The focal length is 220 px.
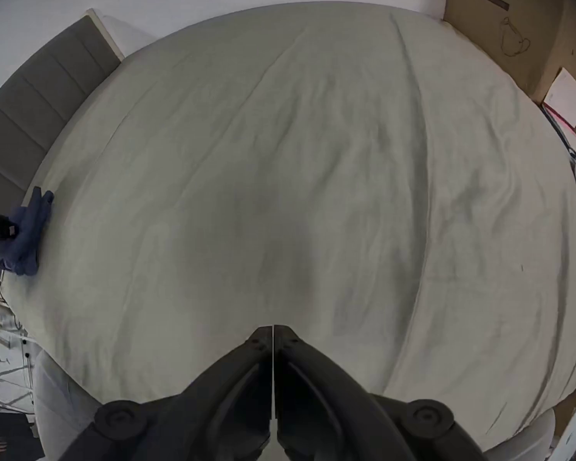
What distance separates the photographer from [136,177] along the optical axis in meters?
0.23

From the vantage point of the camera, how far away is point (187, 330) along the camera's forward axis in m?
0.16

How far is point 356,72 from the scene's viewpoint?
0.26 m

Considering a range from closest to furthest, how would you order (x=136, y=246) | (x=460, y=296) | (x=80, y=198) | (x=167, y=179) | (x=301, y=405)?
(x=301, y=405) → (x=460, y=296) → (x=136, y=246) → (x=167, y=179) → (x=80, y=198)

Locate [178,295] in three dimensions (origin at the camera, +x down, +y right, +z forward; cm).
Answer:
(5.6, -9.5, 17.0)

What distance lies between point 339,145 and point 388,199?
2.86 inches

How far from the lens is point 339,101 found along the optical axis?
0.23 meters

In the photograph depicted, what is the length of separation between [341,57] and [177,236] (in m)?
0.36

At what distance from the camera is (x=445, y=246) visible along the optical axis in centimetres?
15.4

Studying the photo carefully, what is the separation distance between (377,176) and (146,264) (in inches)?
9.23

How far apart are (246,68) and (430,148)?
29.9 centimetres

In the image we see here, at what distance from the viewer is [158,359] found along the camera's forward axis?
0.15 m

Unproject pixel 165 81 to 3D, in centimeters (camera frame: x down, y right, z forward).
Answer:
(-31.4, -24.5, 34.0)

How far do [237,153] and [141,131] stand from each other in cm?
19.9

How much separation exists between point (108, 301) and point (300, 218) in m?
0.22

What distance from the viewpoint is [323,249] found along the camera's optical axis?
0.17 meters

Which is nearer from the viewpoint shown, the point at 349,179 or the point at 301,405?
the point at 301,405

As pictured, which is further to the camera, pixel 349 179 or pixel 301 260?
pixel 349 179

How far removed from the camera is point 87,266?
0.19m

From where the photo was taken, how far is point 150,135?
0.26 metres

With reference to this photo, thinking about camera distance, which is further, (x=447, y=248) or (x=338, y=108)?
(x=338, y=108)

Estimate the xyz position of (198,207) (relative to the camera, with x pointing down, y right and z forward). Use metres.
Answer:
(-0.023, -0.084, 0.196)

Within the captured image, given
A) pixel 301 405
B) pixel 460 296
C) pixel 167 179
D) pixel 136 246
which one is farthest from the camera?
pixel 167 179
